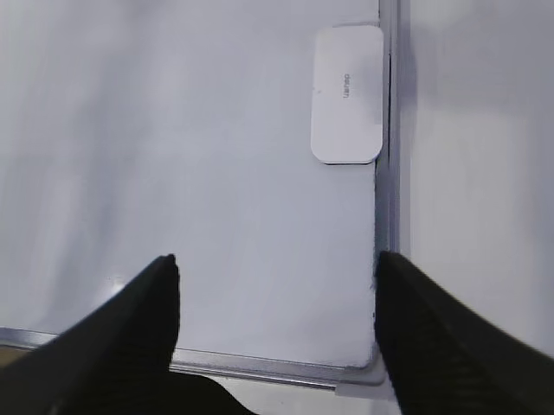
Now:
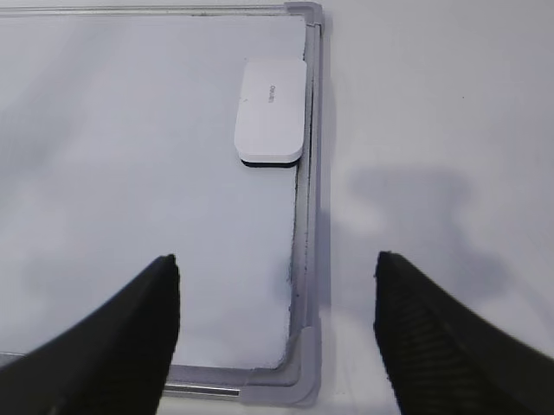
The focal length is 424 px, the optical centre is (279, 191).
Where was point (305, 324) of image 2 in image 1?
hidden
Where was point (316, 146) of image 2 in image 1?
[394, 135]
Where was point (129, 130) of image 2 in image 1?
[208, 125]
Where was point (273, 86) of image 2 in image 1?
[347, 76]
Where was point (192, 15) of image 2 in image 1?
out of view
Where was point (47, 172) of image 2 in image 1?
[144, 177]
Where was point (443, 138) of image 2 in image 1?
[538, 116]
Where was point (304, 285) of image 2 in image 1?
hidden
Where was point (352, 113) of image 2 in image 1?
[434, 87]
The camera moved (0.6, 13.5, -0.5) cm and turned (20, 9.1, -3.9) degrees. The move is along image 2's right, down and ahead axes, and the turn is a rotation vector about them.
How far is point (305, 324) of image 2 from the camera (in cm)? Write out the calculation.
Match in image 1: hidden, so can't triangulate
Estimated depth: about 29.7 cm
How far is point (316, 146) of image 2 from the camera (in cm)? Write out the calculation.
Match in image 1: (394, 135)
Lens distortion: small
With the camera's turn undone = (394, 135) rotated by (-20, -9.1, 3.9) degrees = (323, 290)
Disparity in y = 290 - 146 = 144 px
Pixels from centre = 290 - 191 = 99 px
Depth = (focal length * move down - pixels from centre * move ahead) / disparity = (424 * 13.5 - 99 * (-0.5)) / 144 = (5724 - (-49.5)) / 144 = 5773.5 / 144 = 40.1 cm
